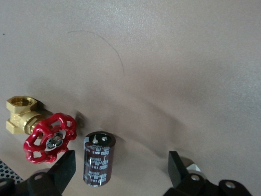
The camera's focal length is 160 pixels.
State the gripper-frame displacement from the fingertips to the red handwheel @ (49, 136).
left: 2.3 in, then up: 1.3 in, then back: 1.2 in
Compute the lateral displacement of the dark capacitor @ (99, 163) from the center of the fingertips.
left: 0.8 in
